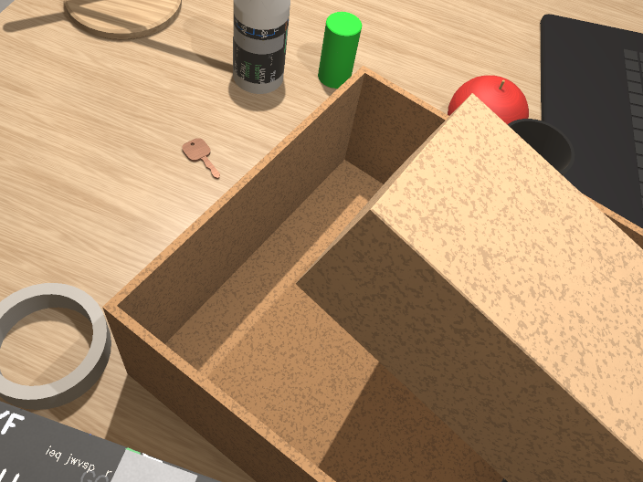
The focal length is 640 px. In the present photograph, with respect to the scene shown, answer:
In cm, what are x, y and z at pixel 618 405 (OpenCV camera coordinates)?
(14.7, 8.2, 32.4)

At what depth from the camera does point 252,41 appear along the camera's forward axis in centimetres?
62.7

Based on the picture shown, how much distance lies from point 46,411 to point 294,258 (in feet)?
0.776

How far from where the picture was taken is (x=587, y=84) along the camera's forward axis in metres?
0.737

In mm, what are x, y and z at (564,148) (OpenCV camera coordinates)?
(220, -84, 587)

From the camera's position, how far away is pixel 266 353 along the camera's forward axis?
528 mm

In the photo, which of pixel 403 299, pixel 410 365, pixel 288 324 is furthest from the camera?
pixel 288 324

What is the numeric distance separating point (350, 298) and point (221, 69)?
0.421 meters

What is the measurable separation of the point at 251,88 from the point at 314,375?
0.321 metres

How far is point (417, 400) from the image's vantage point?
1.714 feet

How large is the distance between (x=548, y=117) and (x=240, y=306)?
1.308 ft

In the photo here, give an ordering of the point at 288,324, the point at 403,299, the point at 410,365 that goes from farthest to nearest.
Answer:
the point at 288,324, the point at 410,365, the point at 403,299

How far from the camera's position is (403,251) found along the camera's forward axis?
317mm

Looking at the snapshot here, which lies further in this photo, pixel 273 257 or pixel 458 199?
pixel 273 257

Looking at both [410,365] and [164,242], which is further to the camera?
[164,242]

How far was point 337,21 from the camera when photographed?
2.135 feet

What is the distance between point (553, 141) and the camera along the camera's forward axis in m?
0.596

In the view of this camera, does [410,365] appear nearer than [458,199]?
No

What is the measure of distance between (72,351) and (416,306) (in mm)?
310

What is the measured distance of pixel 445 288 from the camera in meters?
0.316

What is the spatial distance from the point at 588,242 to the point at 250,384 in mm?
276

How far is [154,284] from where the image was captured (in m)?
0.438

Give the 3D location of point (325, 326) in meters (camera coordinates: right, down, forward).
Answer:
(0.003, 0.073, 0.547)
